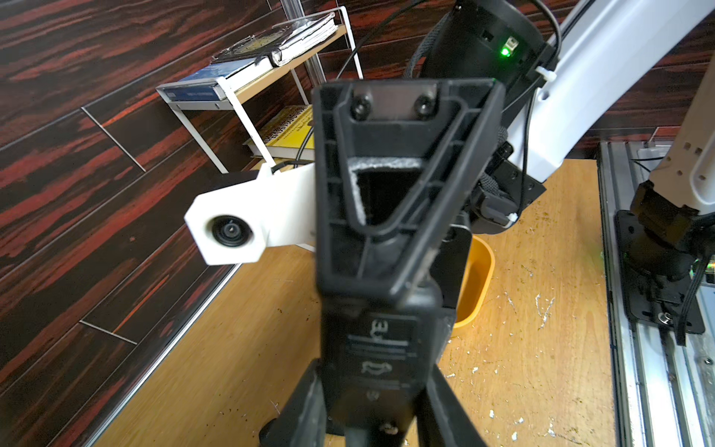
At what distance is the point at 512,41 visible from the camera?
136 mm

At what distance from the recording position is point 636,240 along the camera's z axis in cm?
38.0

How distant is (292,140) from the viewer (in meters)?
0.521

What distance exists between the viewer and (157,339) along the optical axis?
511 millimetres

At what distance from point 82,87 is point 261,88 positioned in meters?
0.264

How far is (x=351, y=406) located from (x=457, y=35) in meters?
0.175

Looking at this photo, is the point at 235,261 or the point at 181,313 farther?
the point at 181,313

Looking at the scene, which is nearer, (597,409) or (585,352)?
(597,409)

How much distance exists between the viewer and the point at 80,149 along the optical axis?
37.4cm

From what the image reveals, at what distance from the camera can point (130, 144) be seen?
16.55 inches

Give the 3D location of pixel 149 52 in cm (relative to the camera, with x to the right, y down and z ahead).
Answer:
(-36.7, -27.4, 42.2)

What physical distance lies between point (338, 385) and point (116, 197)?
54.1 centimetres

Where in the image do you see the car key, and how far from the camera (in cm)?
[384, 348], 7.0 cm

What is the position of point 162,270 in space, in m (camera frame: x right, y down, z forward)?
(-0.407, 0.083, 0.499)

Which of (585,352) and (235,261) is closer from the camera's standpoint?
(235,261)

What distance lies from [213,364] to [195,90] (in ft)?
1.441

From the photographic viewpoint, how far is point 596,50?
15.9 cm

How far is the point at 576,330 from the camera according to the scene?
0.356 meters
